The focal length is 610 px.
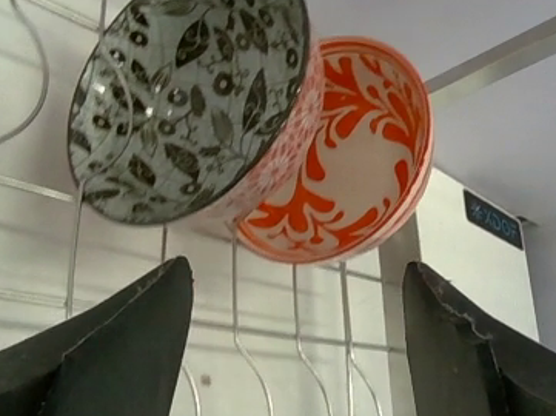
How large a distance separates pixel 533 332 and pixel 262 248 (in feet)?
1.326

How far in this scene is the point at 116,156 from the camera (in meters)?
0.264

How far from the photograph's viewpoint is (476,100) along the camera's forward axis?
461mm

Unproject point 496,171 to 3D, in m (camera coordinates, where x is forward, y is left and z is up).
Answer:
(0.555, -0.206, 0.034)

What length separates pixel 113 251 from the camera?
0.296 metres

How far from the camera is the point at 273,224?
30.7 cm

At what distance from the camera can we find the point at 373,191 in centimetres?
30.5

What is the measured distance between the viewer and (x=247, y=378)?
32.6cm

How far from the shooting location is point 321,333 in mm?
373

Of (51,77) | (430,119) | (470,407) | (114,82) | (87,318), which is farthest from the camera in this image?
(51,77)

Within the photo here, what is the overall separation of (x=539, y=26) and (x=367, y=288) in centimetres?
20.3

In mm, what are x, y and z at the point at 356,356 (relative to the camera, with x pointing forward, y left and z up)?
(391, -52, -97)

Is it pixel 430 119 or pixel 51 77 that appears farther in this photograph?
pixel 51 77

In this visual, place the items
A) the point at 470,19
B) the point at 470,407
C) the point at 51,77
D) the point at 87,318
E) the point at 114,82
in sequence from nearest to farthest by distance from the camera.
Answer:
the point at 470,407
the point at 87,318
the point at 114,82
the point at 51,77
the point at 470,19

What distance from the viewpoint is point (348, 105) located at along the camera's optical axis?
319 millimetres

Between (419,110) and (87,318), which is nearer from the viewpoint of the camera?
(87,318)

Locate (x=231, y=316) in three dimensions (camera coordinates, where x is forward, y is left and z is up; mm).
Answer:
(331, 25, -59)

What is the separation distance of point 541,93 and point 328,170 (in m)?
0.224

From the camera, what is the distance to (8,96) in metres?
0.284

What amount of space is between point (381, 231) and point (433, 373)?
146 millimetres

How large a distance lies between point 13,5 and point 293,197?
16.2cm

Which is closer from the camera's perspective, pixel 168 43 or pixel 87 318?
pixel 87 318

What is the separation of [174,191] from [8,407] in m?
0.200
